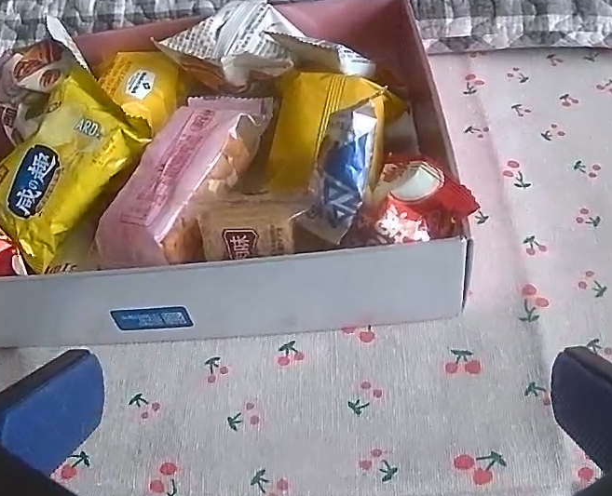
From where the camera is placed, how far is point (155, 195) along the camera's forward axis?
0.919 feet

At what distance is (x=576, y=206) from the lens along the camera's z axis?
31.1 cm

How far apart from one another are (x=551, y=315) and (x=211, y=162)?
0.509ft

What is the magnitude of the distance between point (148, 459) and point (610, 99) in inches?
12.04

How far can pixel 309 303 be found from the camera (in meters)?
0.27

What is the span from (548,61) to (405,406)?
9.62 inches

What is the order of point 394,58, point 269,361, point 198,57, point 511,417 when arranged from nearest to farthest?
point 511,417
point 269,361
point 198,57
point 394,58

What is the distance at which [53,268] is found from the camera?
0.995 feet

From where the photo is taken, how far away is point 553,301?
27.6cm

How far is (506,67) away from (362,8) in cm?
9.3

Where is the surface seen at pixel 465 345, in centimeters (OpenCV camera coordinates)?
(6.3, 3.9, 26.8)

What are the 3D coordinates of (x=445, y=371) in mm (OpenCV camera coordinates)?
(54, 48, 262)

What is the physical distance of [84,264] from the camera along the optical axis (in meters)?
0.30

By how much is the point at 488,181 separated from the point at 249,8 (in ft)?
0.51

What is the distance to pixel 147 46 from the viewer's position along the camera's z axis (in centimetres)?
39.4

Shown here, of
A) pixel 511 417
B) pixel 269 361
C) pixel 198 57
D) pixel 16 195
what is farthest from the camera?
pixel 198 57

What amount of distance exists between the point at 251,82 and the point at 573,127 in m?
0.17

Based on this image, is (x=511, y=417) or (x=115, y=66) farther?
(x=115, y=66)

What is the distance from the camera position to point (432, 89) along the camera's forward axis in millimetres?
309

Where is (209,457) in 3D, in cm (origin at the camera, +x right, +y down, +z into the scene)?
(-3.6, 7.8, 25.0)

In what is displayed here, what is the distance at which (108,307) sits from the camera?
0.27 m

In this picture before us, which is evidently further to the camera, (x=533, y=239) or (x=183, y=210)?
(x=533, y=239)

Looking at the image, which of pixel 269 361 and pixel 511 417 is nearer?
pixel 511 417
